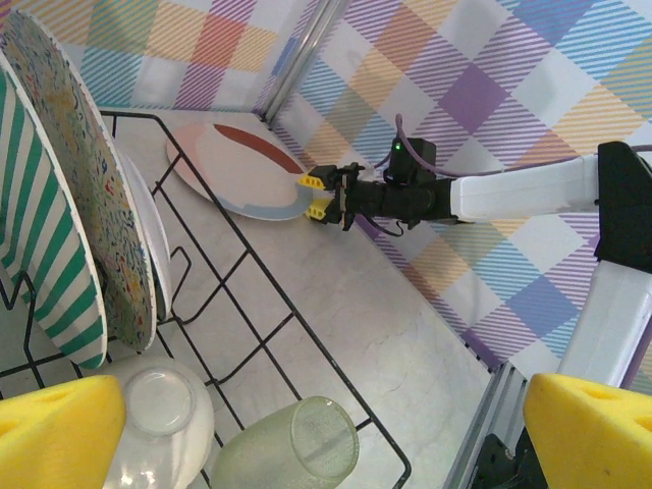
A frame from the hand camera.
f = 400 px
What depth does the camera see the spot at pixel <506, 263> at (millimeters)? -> Depth: 730 millimeters.
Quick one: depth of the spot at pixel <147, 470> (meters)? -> Somewhere near 0.261 meters.
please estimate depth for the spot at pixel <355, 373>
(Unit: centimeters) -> The depth is 52.3 centimeters.
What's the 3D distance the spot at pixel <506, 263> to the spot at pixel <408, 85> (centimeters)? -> Estimated: 38.2 centimeters.
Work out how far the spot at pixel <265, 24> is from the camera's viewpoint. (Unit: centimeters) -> Its depth is about 73.5 centimeters.
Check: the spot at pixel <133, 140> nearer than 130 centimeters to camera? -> Yep
